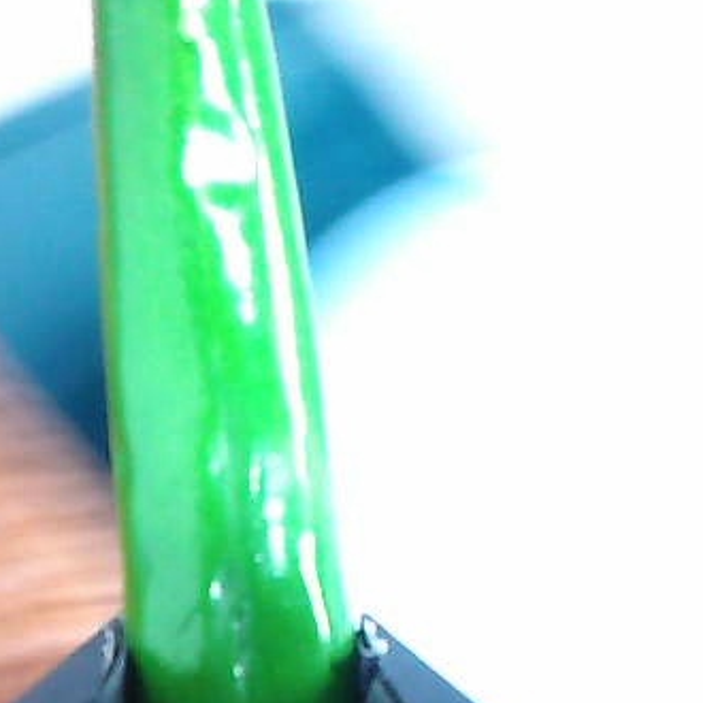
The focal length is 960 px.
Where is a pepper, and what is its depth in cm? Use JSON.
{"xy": [239, 623], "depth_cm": 10.9}
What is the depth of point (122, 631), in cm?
12.5
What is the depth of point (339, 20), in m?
0.465
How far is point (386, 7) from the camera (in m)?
0.481
